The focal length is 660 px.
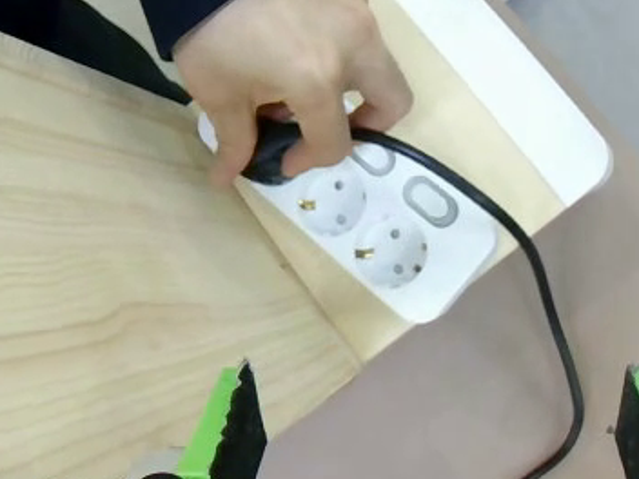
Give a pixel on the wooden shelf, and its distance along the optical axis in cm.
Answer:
(29, 238), 19.7 cm

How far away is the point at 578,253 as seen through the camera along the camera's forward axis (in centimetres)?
39.3

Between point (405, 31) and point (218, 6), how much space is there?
0.159 metres

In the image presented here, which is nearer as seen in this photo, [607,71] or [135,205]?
[135,205]

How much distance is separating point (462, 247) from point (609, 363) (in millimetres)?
138

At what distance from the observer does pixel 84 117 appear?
0.285 metres

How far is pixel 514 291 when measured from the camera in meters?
0.405

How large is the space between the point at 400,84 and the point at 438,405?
220 mm

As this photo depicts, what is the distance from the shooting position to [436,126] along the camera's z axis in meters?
0.371

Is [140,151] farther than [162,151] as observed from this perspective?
No

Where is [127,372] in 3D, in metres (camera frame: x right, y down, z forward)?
(-0.061, 0.042, 0.198)

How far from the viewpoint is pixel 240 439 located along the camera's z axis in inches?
4.90

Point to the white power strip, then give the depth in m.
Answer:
(385,224), 0.342 m

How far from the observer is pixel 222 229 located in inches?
13.55

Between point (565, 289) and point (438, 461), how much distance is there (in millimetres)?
143

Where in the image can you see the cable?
(561, 349)

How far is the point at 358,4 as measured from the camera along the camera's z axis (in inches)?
10.56

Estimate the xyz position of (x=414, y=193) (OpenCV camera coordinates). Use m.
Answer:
(0.050, -0.024, 0.346)

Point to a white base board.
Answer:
(509, 93)

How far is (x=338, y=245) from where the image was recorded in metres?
0.351
